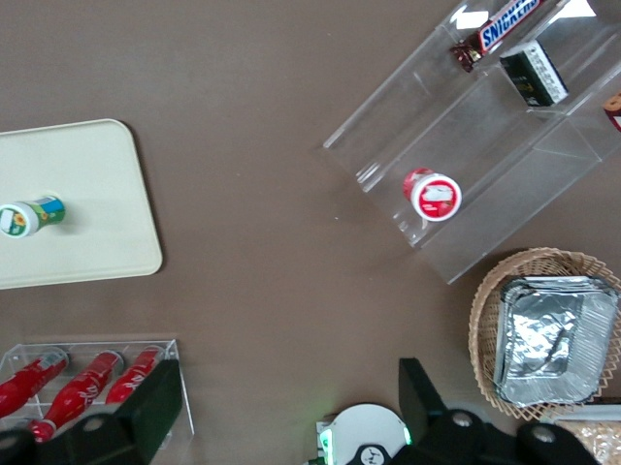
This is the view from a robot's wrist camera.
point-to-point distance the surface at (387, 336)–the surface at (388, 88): 43 centimeters
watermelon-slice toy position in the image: Not in the image
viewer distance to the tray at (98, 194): 63 centimeters
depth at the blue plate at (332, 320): No blue plate in view
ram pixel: Can't see any ram
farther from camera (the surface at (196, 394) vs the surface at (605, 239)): The surface at (196, 394)
